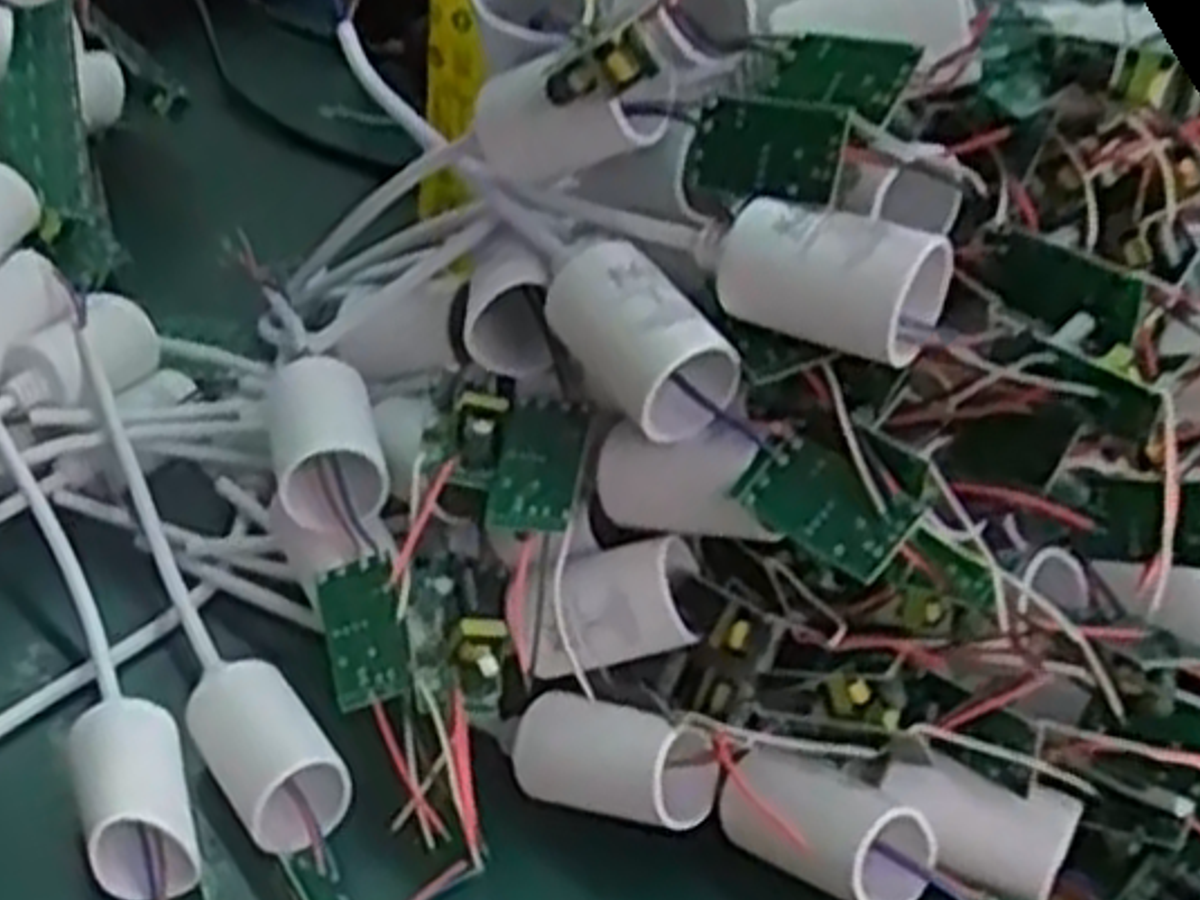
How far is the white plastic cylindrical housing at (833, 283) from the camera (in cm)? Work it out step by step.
Edge pixels: (719, 246), (944, 305)
Real size: about 5.0 cm
Apparent size = sqrt((944 - 719)^2 + (305 - 246)^2) = 233 px
Focal length: about 1510 px
Depth = focal length * real size / apparent size = 1510 * 5.0 / 233 = 32.4 cm
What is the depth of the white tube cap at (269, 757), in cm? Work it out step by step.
Edge pixels: (220, 662), (327, 836)
Real size: about 5.1 cm
Apparent size = sqrt((327 - 220)^2 + (836 - 662)^2) = 204 px
Depth = focal length * real size / apparent size = 1510 * 5.1 / 204 = 37.7 cm
